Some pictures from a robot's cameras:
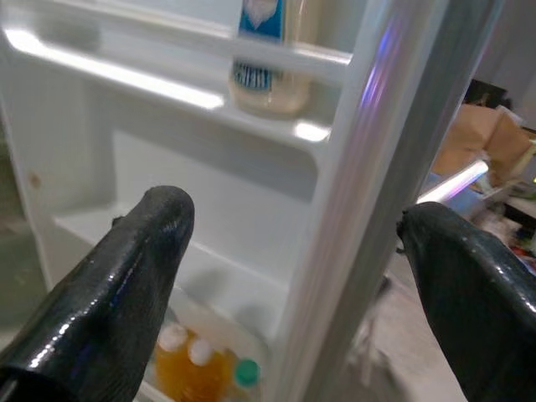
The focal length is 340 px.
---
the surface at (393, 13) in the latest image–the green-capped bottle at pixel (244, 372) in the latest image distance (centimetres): 38.5
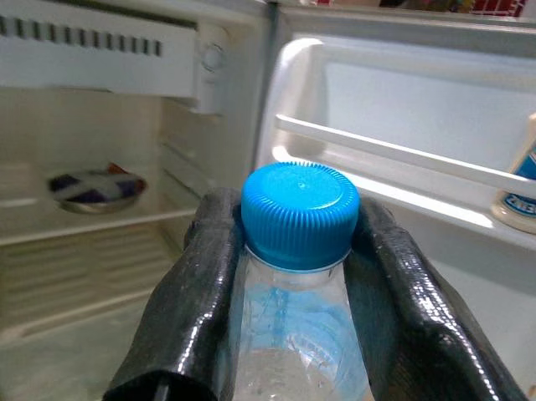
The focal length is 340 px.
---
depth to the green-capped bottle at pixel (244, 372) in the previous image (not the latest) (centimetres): 39.5
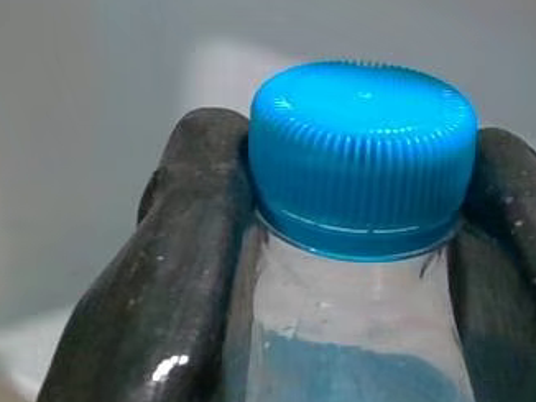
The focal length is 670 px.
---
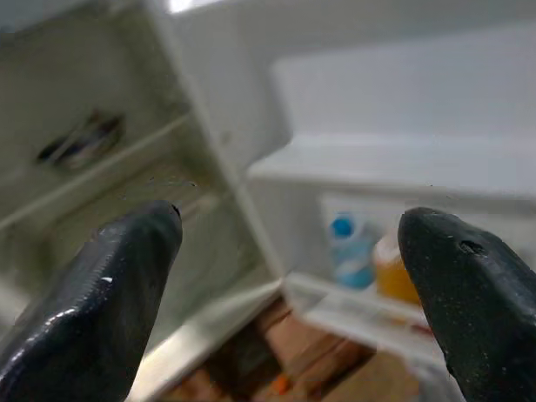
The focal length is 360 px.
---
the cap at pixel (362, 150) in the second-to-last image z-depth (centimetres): 7.4
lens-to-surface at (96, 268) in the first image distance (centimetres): 6.2
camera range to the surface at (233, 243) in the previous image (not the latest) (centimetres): 7.0
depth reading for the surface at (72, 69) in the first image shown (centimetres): 29.1
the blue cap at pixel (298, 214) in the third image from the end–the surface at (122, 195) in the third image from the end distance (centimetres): 55.9
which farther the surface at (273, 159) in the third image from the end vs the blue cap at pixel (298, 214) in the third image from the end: surface at (273, 159) in the third image from the end
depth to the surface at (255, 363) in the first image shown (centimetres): 38.7
